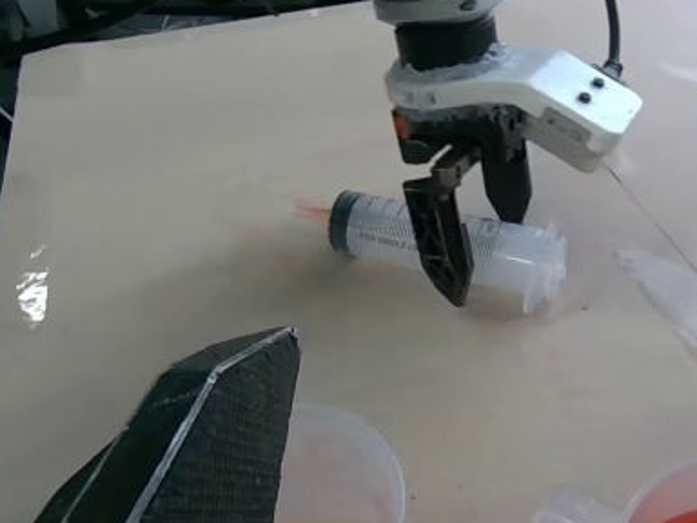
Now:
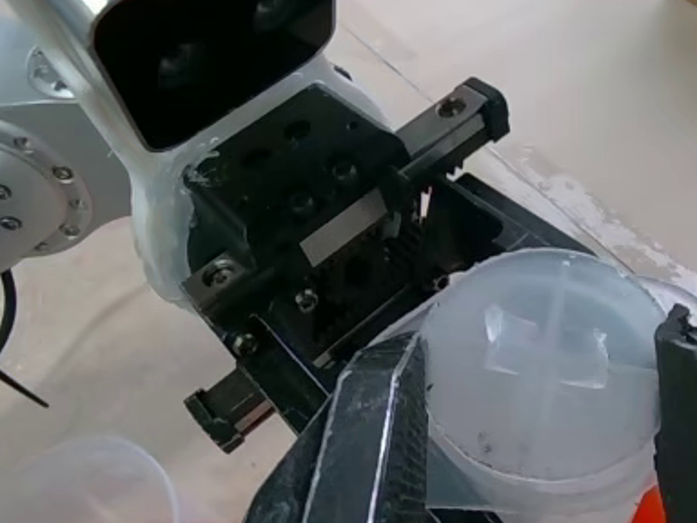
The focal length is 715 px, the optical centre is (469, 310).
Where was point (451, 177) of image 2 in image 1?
moved
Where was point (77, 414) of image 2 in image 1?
hidden
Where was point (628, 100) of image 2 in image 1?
out of view
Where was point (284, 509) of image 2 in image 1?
on the gripper
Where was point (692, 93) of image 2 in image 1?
out of view
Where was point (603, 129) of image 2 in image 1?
out of view
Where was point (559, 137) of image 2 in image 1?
out of view
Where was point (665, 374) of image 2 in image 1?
on the gripper
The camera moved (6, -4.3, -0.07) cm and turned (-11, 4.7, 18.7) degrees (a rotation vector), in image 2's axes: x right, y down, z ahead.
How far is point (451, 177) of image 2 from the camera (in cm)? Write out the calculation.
Same point in image 1: it moved, so can't triangulate
Depth ≈ 15.6 cm
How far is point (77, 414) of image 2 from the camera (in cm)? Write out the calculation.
Same point in image 1: hidden, so can't triangulate
Depth ≈ 35.1 cm
